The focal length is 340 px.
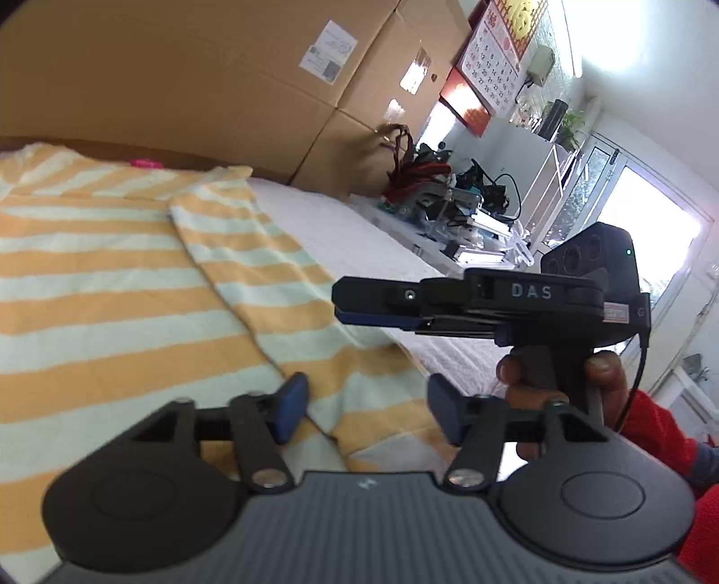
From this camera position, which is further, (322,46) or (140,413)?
(322,46)

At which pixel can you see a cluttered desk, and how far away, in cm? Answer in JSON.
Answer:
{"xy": [454, 202], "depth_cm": 64.2}

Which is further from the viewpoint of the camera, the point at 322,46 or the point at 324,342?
the point at 322,46

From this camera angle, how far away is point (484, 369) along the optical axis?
29.5 cm

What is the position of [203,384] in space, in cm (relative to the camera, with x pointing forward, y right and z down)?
(13.3, -7.4, 3.9)

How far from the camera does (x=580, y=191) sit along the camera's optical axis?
1.835 m

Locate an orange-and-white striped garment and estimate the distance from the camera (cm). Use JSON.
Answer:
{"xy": [113, 278], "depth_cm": 15.2}

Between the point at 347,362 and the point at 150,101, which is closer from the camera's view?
the point at 347,362

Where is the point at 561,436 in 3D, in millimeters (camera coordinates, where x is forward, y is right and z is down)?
(71, 50, 36)

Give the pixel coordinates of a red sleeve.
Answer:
(656, 426)

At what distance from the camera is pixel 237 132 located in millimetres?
402

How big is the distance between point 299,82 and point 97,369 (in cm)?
45.8

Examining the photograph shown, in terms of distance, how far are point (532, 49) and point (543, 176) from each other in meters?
0.506

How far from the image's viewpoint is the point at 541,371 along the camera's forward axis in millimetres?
180

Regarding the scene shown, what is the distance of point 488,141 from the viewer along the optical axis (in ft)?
3.401

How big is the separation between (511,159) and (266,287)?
3.699ft

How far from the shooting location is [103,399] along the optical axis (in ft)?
0.315

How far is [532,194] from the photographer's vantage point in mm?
1130

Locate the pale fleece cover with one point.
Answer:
[359, 243]

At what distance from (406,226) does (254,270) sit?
0.468m

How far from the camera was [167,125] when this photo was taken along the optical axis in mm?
317
